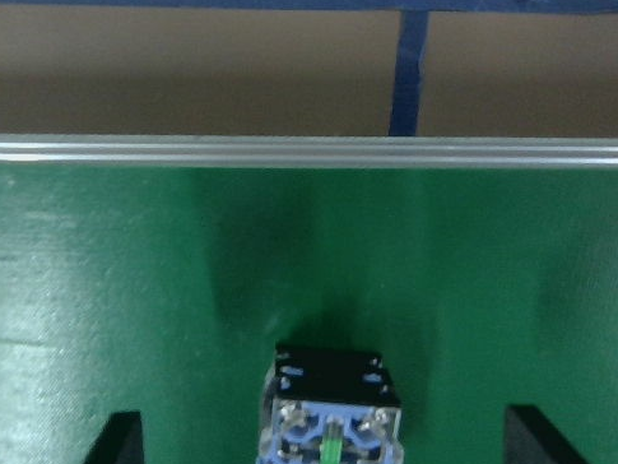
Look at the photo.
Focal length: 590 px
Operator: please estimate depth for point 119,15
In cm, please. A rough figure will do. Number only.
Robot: 20
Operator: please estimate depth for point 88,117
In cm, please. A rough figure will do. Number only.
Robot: 22
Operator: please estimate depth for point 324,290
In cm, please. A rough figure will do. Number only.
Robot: 17
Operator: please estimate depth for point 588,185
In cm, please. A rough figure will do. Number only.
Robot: 16
